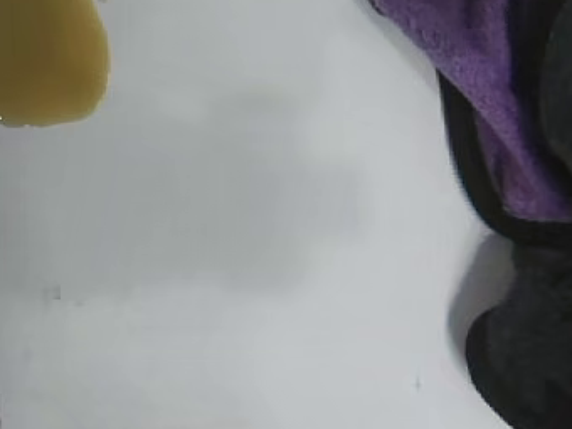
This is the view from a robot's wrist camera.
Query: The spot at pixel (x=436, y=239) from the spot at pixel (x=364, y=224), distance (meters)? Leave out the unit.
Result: 0.022
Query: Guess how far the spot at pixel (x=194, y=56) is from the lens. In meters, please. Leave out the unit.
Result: 0.265
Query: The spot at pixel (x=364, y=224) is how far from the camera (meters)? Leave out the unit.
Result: 0.260
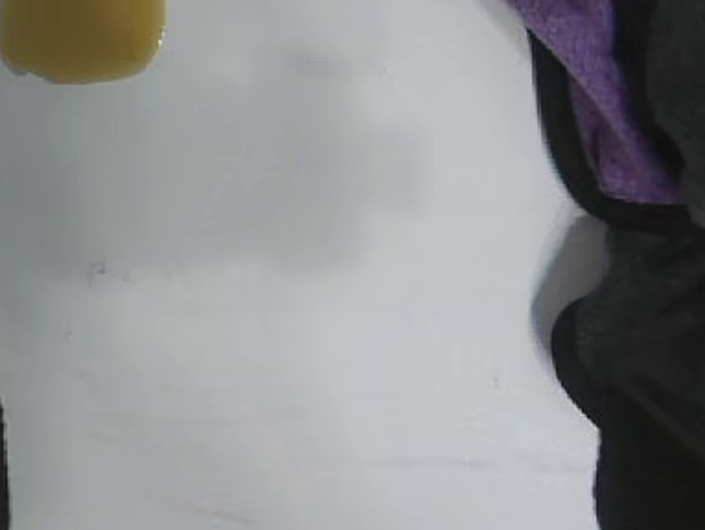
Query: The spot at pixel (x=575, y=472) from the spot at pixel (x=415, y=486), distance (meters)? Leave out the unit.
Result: 0.043
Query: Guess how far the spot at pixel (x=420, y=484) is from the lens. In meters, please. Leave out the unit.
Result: 0.269
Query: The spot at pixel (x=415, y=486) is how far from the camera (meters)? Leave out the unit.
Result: 0.269
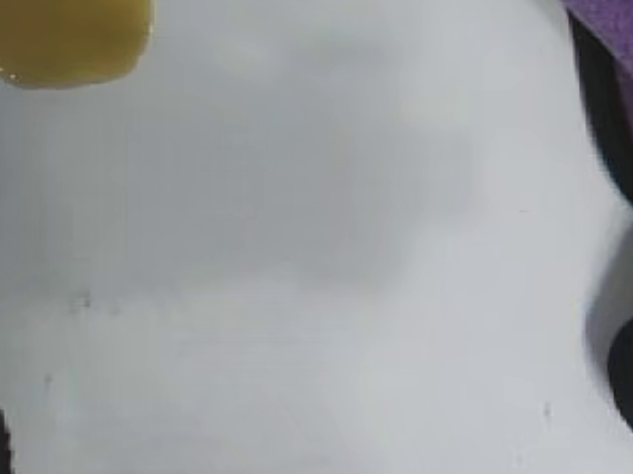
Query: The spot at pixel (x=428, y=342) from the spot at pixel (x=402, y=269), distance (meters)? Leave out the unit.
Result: 0.018
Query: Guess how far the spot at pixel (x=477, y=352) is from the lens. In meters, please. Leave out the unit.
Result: 0.261
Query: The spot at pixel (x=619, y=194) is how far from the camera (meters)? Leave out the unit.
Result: 0.251
